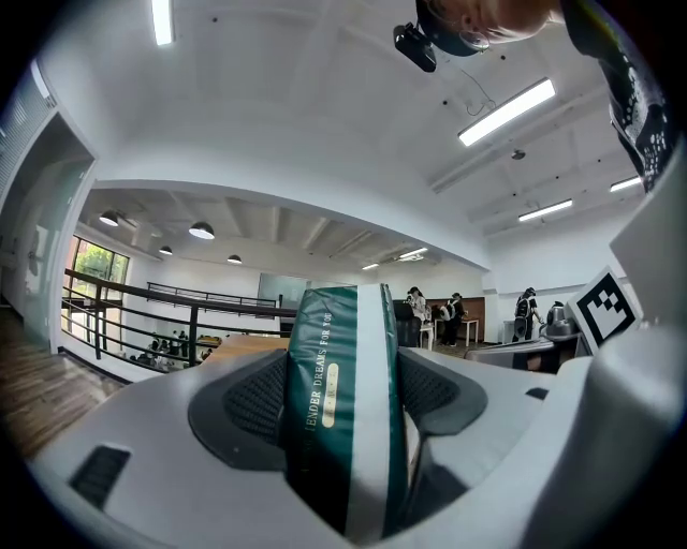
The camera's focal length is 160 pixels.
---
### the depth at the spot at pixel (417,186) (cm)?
The spot at pixel (417,186) sits about 264 cm away.

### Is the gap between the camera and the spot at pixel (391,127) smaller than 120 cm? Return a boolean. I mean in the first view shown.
false

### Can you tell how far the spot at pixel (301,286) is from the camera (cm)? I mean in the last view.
688 cm or so.

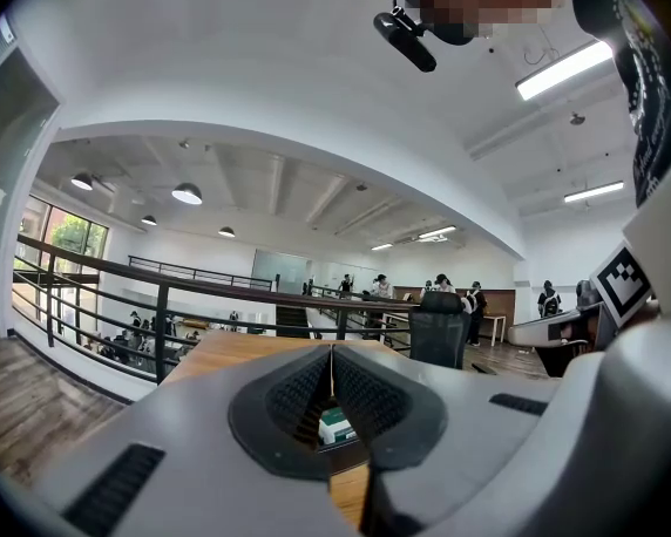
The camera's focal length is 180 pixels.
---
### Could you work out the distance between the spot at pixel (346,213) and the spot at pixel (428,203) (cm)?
Estimated: 395 cm.

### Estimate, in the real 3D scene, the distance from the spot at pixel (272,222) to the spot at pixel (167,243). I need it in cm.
Approximately 364 cm.

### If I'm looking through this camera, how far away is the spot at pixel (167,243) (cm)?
436 cm.

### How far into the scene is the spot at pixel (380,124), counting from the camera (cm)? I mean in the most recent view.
155 cm or so.

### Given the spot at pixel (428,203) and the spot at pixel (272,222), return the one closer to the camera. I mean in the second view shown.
The spot at pixel (428,203).

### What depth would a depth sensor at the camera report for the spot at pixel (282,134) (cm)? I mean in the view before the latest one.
Somewhere near 171 cm.

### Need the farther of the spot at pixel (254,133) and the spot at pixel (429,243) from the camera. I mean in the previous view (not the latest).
My answer is the spot at pixel (429,243).

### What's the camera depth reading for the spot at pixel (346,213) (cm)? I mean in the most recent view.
Looks like 555 cm.

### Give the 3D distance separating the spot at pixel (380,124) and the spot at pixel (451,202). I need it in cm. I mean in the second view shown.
I get 121 cm.

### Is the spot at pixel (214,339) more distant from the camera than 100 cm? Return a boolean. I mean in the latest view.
false

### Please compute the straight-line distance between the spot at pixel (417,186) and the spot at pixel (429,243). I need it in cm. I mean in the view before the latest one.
Approximately 116 cm.

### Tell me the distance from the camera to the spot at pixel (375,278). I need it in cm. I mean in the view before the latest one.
737 cm, roughly.

